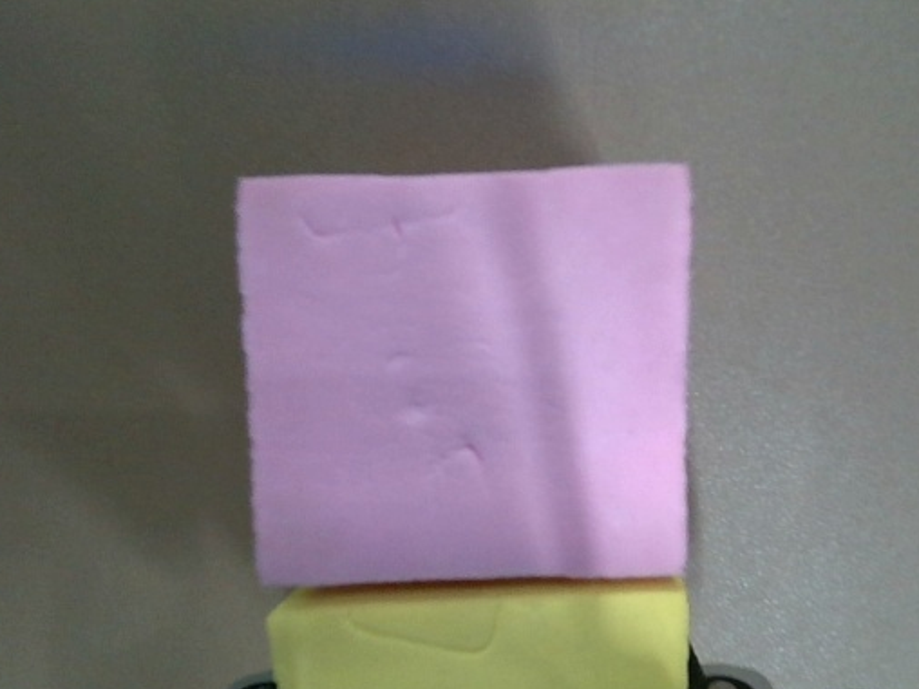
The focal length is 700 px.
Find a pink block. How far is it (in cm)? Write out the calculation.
Location: (465, 337)
Edge pixels: (248, 383), (684, 369)
Span in pixels = √((684 − 248)² + (383 − 369)²) = 436 px
Actual span ≈ 6.0 cm
Depth = focal length × actual span / span in pixels = 700 × 6.0 / 436 = 9.6 cm
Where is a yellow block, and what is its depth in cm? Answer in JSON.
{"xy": [534, 688], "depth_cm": 10.3}
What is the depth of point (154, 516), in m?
0.157
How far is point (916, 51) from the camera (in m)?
0.149
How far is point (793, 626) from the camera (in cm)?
16.3
